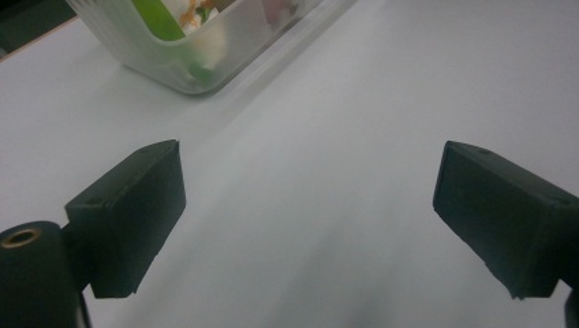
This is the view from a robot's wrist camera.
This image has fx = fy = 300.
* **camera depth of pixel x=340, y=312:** 127mm
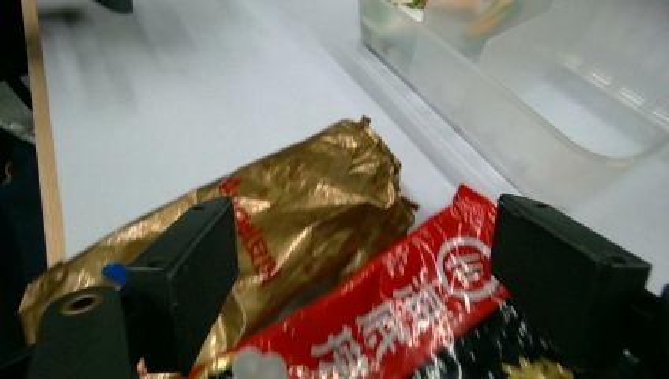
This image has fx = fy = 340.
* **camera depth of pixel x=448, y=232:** 157mm
